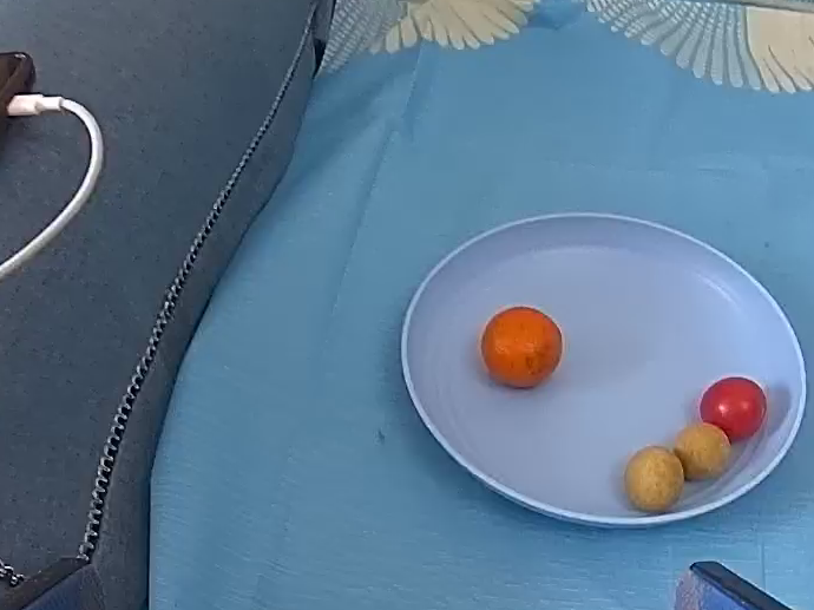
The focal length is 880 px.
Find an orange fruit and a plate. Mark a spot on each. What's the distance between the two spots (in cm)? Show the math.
Orange fruit: pixel (522, 342), depth ≈ 40.7 cm
Plate: pixel (658, 316), depth ≈ 44.5 cm
Difference in the image plane ≈ 8.0 cm
Depth difference = 44.5 - 40.7 = 3.8 cm
Straight-line distance = √(difference in the image plane² + depth difference²) = √(8.0² + 3.8²) = 8.9 cm
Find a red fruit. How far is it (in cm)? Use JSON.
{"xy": [730, 401], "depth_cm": 38.7}
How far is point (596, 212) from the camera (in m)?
0.516
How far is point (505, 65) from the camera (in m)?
0.625
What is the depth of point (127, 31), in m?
0.421
